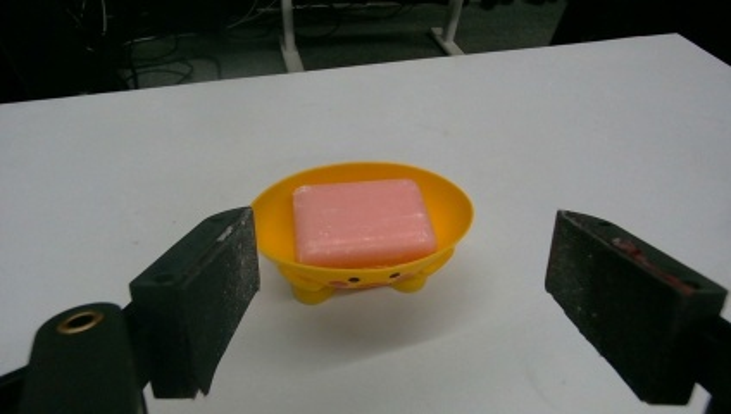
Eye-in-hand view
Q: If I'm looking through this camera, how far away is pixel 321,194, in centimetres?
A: 21.6 centimetres or so.
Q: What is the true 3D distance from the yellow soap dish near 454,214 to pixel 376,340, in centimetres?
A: That's roughly 8.8 centimetres.
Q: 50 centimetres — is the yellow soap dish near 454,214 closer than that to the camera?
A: yes
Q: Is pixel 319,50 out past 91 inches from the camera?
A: no
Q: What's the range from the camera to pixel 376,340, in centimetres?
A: Depth: 22.1 centimetres.
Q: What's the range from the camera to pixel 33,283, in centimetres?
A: Around 22.6 centimetres.
